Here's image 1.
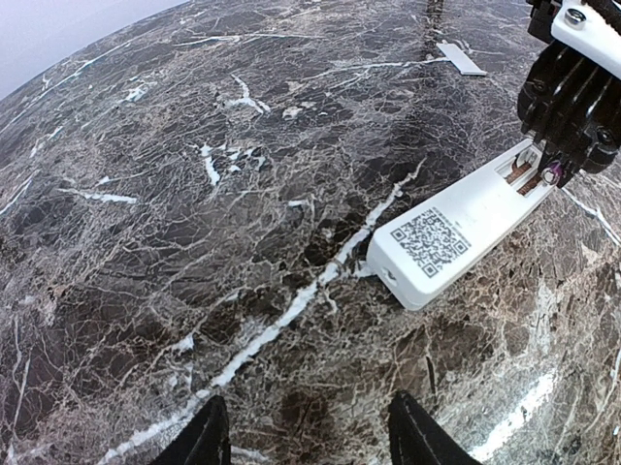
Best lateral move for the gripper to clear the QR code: left.
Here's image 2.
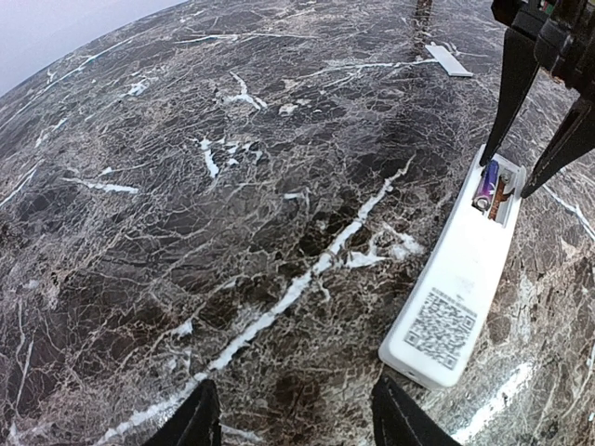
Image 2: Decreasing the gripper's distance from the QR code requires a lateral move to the right.
